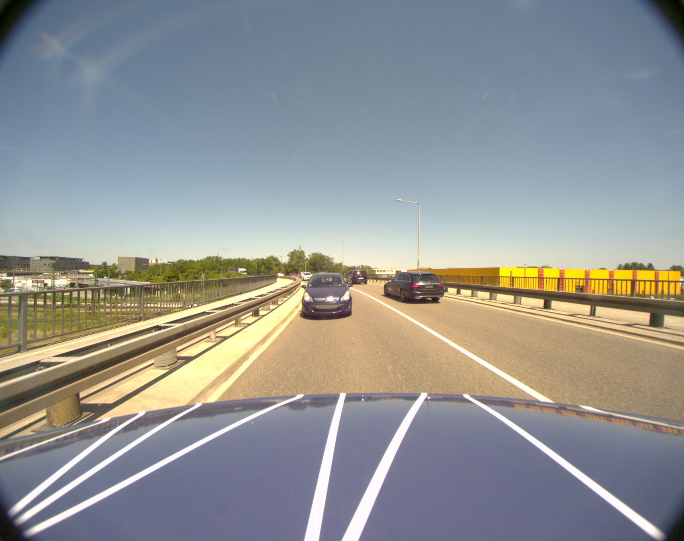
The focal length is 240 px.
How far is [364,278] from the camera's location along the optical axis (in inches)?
1021

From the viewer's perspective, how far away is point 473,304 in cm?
1049

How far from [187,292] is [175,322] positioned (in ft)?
5.07

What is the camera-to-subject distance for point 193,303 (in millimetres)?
8817

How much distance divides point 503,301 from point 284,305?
9833mm

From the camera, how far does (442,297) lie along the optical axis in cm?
966

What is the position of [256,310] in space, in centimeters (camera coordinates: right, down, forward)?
(-244, 105, 677)

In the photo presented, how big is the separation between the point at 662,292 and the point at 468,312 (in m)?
5.34

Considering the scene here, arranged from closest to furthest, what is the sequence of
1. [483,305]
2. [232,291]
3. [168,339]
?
[168,339] → [483,305] → [232,291]

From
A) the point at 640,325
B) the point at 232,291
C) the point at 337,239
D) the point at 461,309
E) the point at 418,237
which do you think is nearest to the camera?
the point at 640,325

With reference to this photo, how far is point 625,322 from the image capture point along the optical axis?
20.6 ft

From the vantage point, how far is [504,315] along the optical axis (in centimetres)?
805

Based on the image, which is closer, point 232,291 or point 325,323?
point 325,323

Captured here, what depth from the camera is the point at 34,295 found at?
78.6 m

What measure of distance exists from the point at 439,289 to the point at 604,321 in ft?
15.2

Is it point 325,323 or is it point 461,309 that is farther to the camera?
point 461,309

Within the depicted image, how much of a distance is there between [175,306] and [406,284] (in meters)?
8.75

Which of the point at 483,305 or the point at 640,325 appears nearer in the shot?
the point at 640,325

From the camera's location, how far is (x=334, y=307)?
7.46 metres

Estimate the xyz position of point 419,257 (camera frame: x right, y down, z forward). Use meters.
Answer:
(7.89, -1.58, 25.00)

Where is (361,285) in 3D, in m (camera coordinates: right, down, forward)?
(1.88, 1.28, 24.77)

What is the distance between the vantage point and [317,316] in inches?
291

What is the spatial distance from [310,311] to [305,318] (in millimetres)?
413
